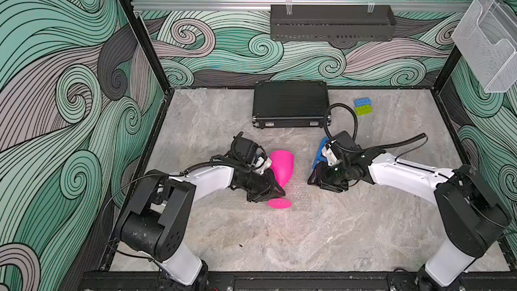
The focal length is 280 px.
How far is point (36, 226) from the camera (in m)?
0.638
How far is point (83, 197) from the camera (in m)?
0.784
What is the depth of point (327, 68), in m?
1.221
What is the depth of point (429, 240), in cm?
83.5
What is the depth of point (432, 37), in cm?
110.0
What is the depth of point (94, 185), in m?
0.827
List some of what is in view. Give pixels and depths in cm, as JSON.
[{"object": "black hard case", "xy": [296, 99], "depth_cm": 120.3}]
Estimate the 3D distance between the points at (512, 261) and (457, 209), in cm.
59.7
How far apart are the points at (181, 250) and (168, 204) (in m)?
0.143
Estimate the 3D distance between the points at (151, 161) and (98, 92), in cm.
29.7
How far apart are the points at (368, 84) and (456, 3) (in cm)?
44.6
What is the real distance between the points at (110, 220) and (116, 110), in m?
0.352
